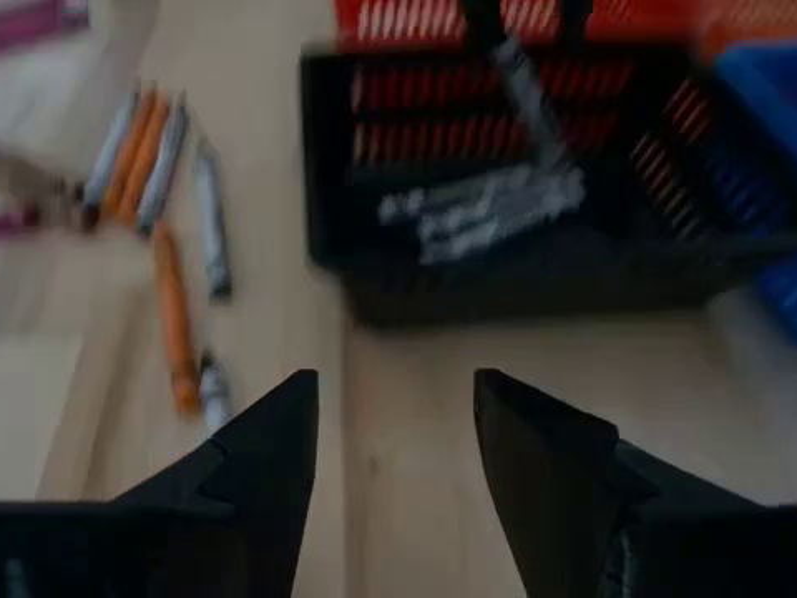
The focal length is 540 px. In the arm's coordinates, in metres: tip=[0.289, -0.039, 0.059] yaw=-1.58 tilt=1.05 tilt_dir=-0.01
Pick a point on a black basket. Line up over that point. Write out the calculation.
Black basket: pixel (698, 210)
Going straight down, the gripper lands at: (392, 510)
Error right in the picture ≈ 0.119 m
Error up in the picture ≈ 0.102 m
Picture right, in the arm's axes = (cos(yaw), sin(yaw)) = (cos(-1.58), sin(-1.58)) = (-0.009, -1.000)
Picture up, in the arm's axes = (-sin(yaw), cos(yaw)) = (1.000, -0.009)
Move = error right × picture right + error up × picture up = 0.119 × (-0.009, -1.000) + 0.102 × (1.000, -0.009) = (0.101, -0.120) m
Goal = tip + move = (0.289, -0.039) + (0.101, -0.120) = (0.390, -0.159) m
Length of the move = √(0.101² + (-0.120)²) = 0.157 m
Lined up already (within 0.02 m)? 0.157 ≥ 0.02, so no
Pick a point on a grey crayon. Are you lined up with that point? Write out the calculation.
Grey crayon: pixel (156, 190)
Going straight down, the gripper lands at: (392, 510)
Error right in the picture ≈ -0.096 m
Error up in the picture ≈ 0.129 m
Picture right, in the arm's axes = (cos(yaw), sin(yaw)) = (cos(-1.58), sin(-1.58)) = (-0.009, -1.000)
Picture up, in the arm's axes = (-sin(yaw), cos(yaw)) = (1.000, -0.009)
Move = error right × picture right + error up × picture up = -0.096 × (-0.009, -1.000) + 0.129 × (1.000, -0.009) = (0.130, 0.095) m
Goal = tip + move = (0.289, -0.039) + (0.130, 0.095) = (0.419, 0.056) m
Length of the move = √(0.130² + 0.095²) = 0.161 m
Lined up (within 0.02 m)? 0.161 ≥ 0.02, so no
